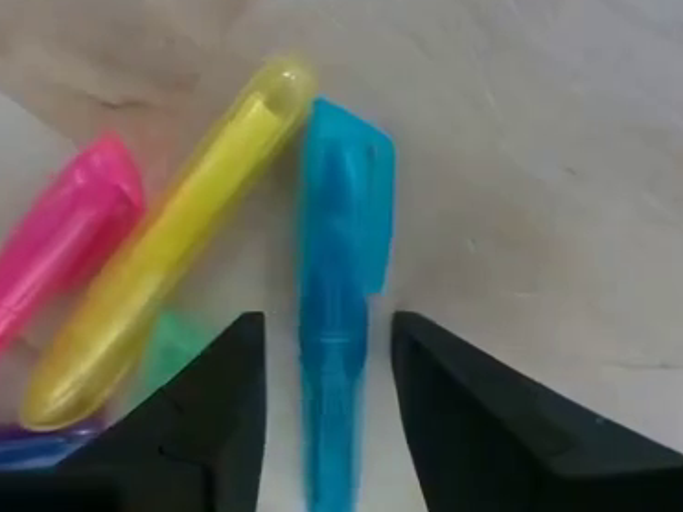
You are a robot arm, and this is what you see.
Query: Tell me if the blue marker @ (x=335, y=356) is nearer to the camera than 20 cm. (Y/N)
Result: Y
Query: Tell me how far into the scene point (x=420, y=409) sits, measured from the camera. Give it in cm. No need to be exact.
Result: Point (x=420, y=409) sits about 10 cm away.
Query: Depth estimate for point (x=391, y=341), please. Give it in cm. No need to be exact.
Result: Maybe 11 cm.
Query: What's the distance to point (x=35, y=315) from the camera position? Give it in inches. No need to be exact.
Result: 4 in, roughly.
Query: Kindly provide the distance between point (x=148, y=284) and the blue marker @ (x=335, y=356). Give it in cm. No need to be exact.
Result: Best guess: 4 cm.
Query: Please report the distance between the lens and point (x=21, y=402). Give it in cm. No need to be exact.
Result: Approximately 12 cm.
